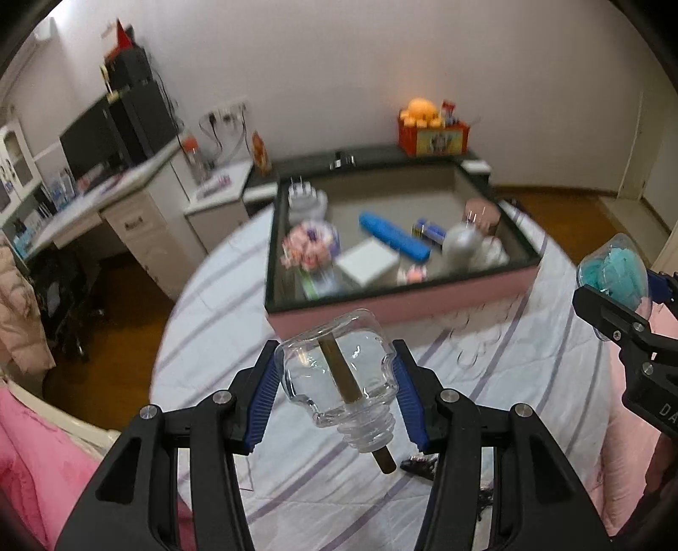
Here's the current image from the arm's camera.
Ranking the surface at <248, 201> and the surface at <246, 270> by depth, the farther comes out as the surface at <248, 201>.
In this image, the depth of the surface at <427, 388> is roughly 3.1 inches.
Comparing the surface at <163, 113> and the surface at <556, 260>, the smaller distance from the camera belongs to the surface at <556, 260>.
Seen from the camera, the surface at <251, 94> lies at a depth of 39.3 inches.
